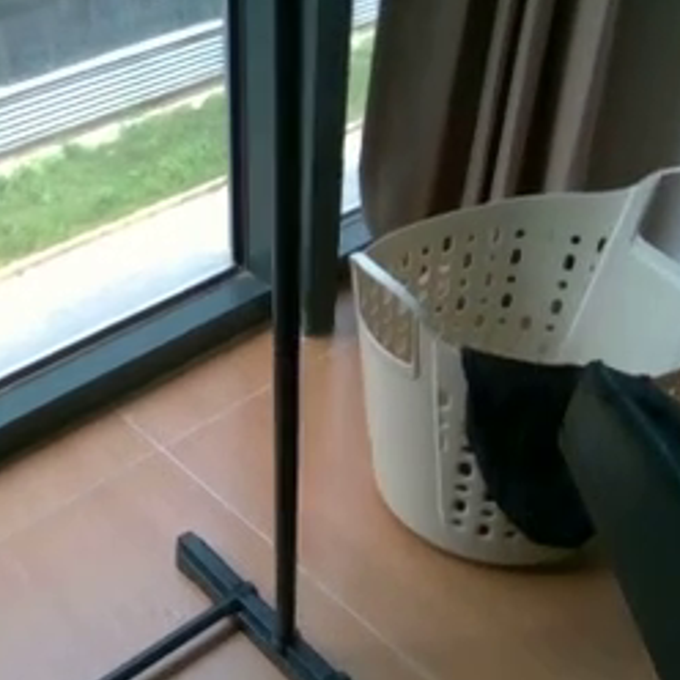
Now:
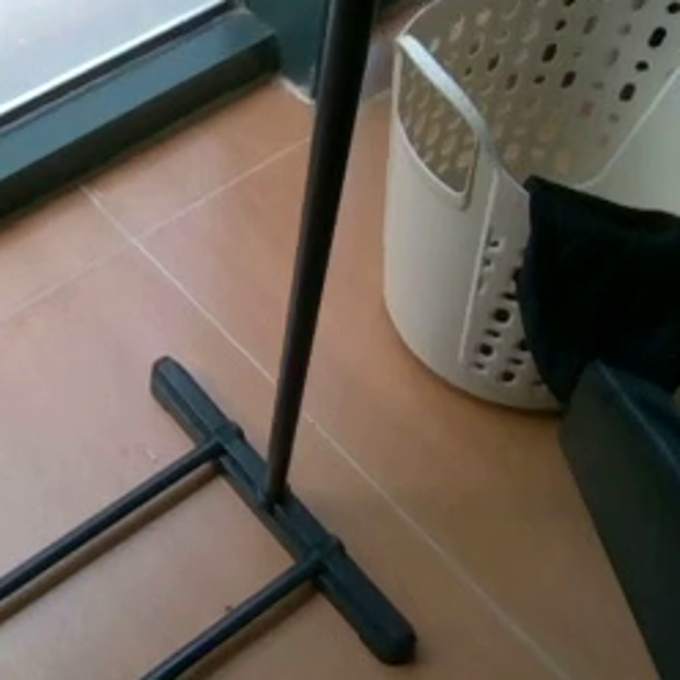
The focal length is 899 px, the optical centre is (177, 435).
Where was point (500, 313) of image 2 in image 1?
[463, 467]
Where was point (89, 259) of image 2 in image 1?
[121, 462]
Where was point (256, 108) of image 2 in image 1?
[261, 345]
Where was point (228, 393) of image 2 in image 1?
[243, 559]
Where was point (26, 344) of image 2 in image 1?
[67, 530]
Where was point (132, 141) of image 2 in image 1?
[157, 373]
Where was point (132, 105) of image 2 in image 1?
[157, 345]
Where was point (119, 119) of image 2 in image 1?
[145, 356]
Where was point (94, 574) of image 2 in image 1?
out of view
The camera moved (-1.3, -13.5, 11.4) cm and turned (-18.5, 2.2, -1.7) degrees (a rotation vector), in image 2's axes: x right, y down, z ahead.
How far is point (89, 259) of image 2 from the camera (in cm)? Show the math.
Same point in image 1: (121, 462)
Lens distortion: small
With the camera's turn undone = (121, 462) rotated by (18.5, -2.2, 1.7) degrees = (86, 161)
Disparity in y = 161 - 259 = -98 px
Pixels from centre = 161 - 435 = -274 px
Depth = (focal length · move down - pixels from centre · move ahead) / disparity = (899 · (-13.5) - (-274) · 11.4) / (-98) = (-12136.5 - (-3123.6)) / (-98) = -9012.9 / (-98) = 92.0 cm
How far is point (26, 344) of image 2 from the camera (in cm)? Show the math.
Same point in image 1: (67, 530)
Lens distortion: small
With the camera's turn undone = (67, 530) rotated by (18.5, -2.2, 1.7) degrees = (31, 232)
Disparity in y = 232 - 344 = -112 px
Pixels from centre = 232 - 435 = -203 px
Depth = (focal length · move down - pixels from centre · move ahead) / disparity = (899 · (-13.5) - (-203) · 11.4) / (-112) = (-12136.5 - (-2314.2)) / (-112) = -9822.3 / (-112) = 87.7 cm
